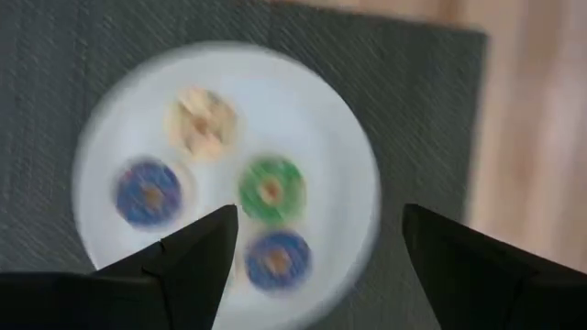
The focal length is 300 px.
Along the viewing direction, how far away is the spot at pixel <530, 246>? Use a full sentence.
In camera coordinates, the spot at pixel <530, 246> has a depth of 24.0 centimetres.
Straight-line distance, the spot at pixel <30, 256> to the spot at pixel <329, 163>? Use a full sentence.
The vector from the spot at pixel <30, 256> to the spot at pixel <329, 163> has a length of 21.5 centimetres.
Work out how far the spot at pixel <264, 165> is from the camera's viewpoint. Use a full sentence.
The photo places the spot at pixel <264, 165> at a depth of 19.2 centimetres.
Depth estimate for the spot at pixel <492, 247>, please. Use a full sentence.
As far as I can tell, the spot at pixel <492, 247> is 7.0 centimetres from the camera.
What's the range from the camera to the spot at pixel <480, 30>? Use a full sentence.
The camera is separated from the spot at pixel <480, 30> by 22.7 centimetres.
